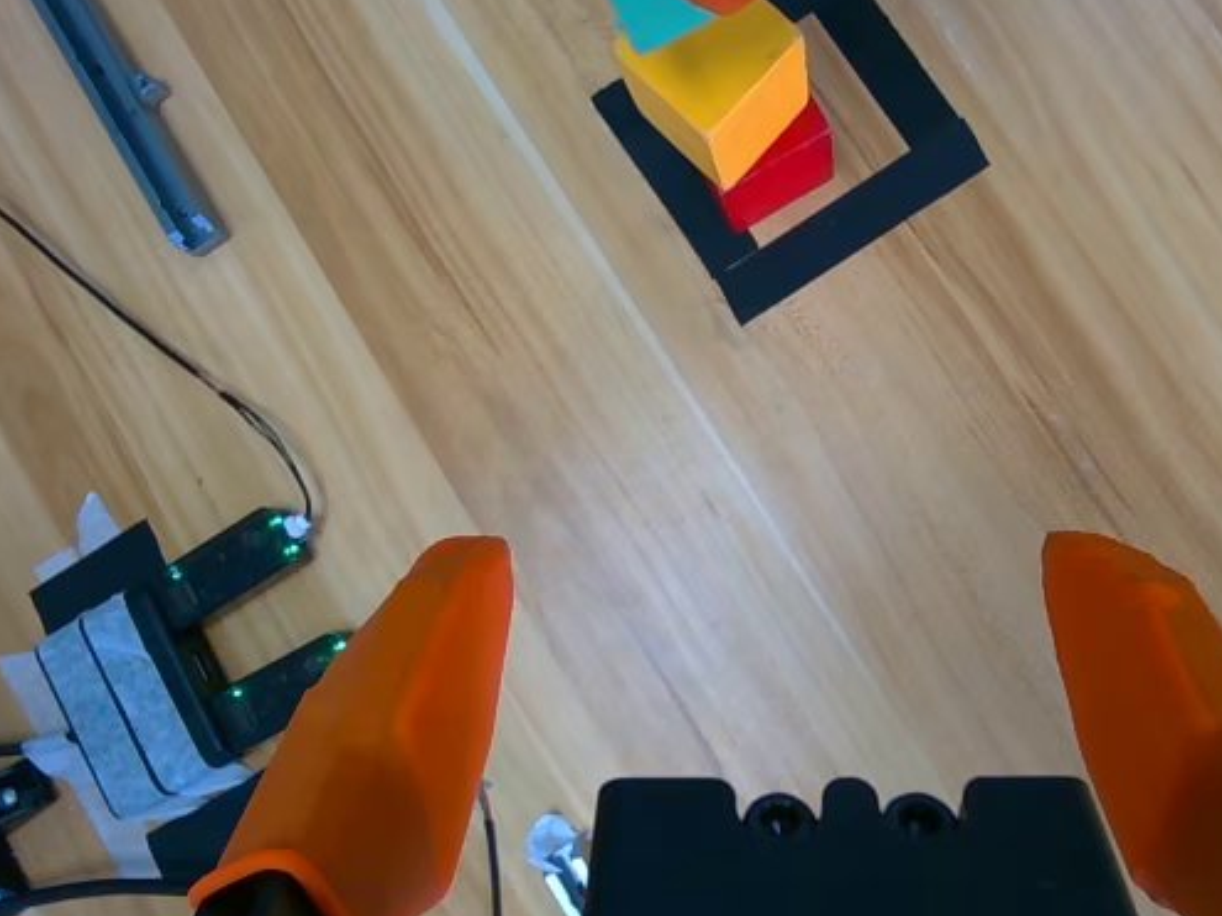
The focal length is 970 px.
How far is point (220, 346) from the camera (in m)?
0.363
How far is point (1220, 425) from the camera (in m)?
0.321
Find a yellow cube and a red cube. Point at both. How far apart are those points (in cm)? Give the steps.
Yellow cube: at (722, 92), depth: about 26.2 cm
Red cube: at (798, 161), depth: about 31.1 cm
Difference in the image plane: about 2.4 cm
Depth difference = 31.1 - 26.2 = 4.9 cm
Distance = sqrt(difference in the image plane^2 + depth difference^2) = sqrt(2.4^2 + 4.9^2) = 5.5 cm
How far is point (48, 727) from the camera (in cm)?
36.4
